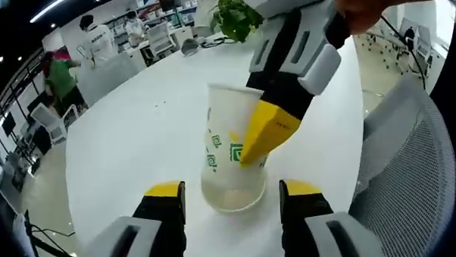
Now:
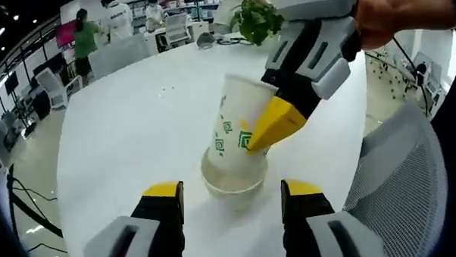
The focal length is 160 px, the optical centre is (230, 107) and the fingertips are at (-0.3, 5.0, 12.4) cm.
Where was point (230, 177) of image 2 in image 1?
[228, 193]
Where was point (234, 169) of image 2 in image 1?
[230, 184]
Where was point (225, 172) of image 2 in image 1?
[222, 188]
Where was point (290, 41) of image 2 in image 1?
[271, 39]
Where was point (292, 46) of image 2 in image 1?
[274, 44]
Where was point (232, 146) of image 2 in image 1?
[224, 161]
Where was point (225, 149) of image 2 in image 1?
[217, 165]
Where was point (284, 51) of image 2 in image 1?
[266, 51]
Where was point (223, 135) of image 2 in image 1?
[213, 150]
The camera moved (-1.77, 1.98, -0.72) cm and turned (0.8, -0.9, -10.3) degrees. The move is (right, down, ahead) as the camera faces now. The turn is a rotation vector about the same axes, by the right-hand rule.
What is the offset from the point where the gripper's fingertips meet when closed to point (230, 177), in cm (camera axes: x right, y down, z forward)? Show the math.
Match in image 1: (228, 193)
Lens distortion: too large to triangulate
Estimated depth ≈ 14.7 cm
Right of the camera ≈ 0.0 cm
Down from the camera ≈ 6.9 cm
From the fingertips = (right, down, depth) - fingertips = (0.0, 6.9, 14.7) - (-0.3, 5.0, 12.4) = (0.3, 1.9, 2.3) cm
Between the fingers? no
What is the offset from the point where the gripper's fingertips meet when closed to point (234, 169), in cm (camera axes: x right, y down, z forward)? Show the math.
Match in image 1: (230, 184)
Lens distortion: too large to triangulate
Estimated depth ≈ 14.3 cm
Right of the camera ≈ 0.4 cm
Down from the camera ≈ 5.9 cm
From the fingertips = (right, down, depth) - fingertips = (0.4, 5.9, 14.3) - (-0.3, 5.0, 12.4) = (0.7, 0.9, 1.9) cm
Between the fingers? no
